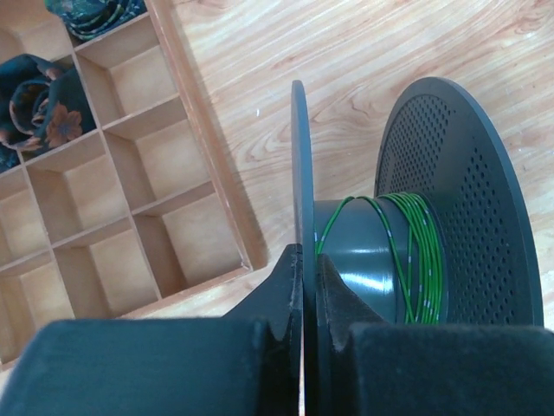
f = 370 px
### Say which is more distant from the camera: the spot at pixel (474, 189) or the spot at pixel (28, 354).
the spot at pixel (474, 189)

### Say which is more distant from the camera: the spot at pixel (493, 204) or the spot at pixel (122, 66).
the spot at pixel (122, 66)

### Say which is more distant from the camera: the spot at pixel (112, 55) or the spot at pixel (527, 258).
the spot at pixel (112, 55)

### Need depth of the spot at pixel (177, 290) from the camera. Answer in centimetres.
36.2 cm

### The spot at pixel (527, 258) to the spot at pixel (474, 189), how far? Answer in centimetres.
3.7 cm

